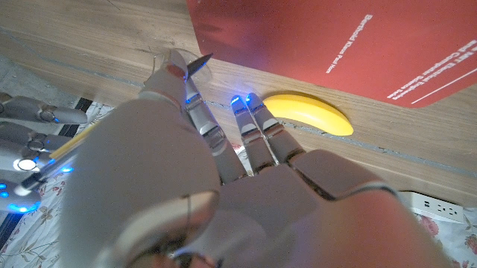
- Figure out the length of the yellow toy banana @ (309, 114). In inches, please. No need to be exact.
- 6 in.
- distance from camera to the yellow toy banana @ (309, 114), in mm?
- 253 mm.
